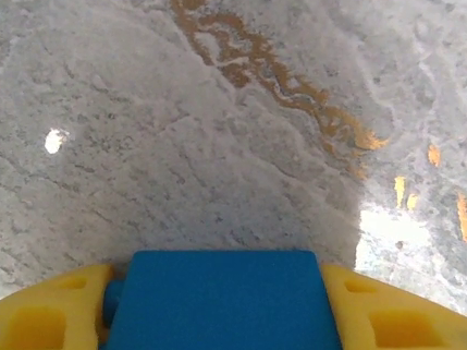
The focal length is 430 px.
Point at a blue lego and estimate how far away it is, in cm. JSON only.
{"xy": [207, 322], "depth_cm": 6.8}
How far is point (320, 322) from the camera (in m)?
0.070
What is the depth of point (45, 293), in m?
0.077
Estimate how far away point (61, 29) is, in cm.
7.5
